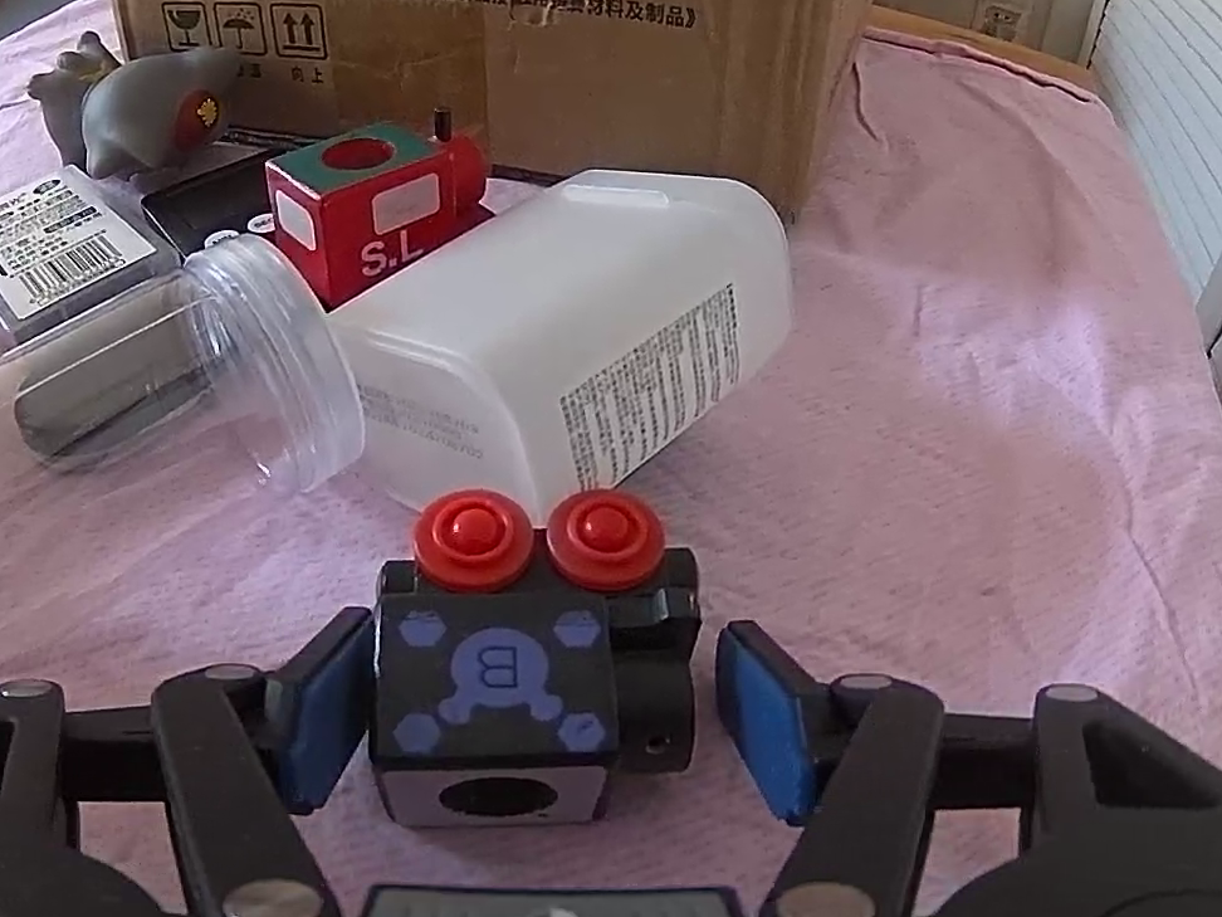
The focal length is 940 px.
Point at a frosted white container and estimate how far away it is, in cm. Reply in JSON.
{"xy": [583, 333], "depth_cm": 16.4}
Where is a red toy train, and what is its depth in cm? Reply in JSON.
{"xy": [375, 214], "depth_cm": 20.2}
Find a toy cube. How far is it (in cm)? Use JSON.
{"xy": [500, 693], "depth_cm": 11.9}
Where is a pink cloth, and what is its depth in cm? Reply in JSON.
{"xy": [961, 435], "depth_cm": 21.2}
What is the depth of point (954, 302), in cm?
25.3
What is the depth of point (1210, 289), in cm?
56.7
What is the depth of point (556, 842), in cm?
13.9
